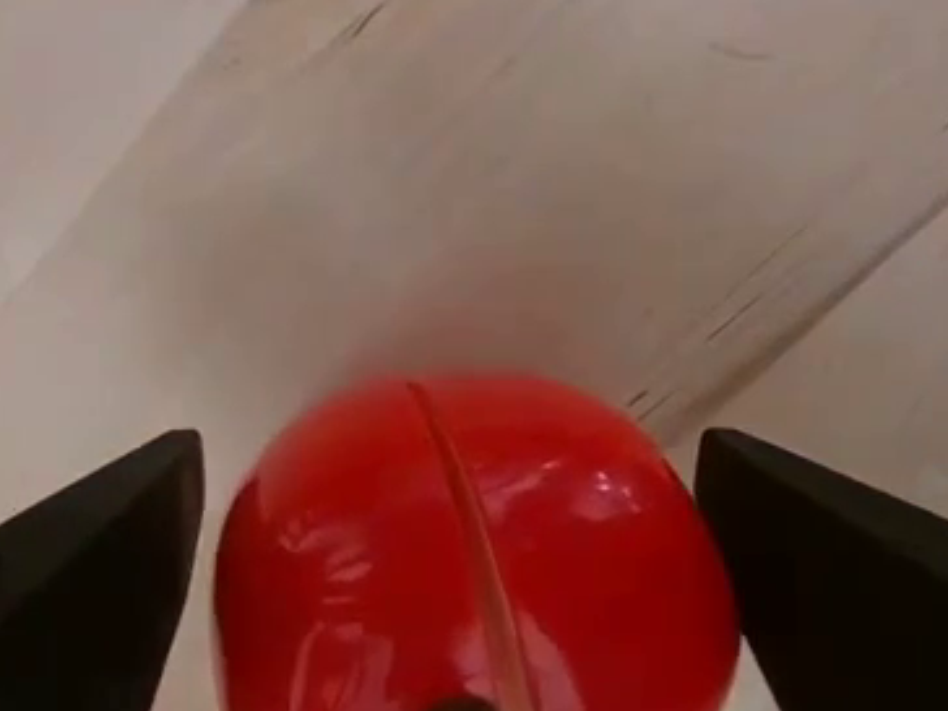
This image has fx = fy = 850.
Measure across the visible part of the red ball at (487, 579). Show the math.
Actual size: about 5.5 cm
Edges: (217, 579), (725, 579)
Size in the image = 725 - 217 = 508 px
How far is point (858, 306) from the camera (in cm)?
12.6
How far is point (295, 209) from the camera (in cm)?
13.1
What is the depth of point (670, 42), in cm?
11.9
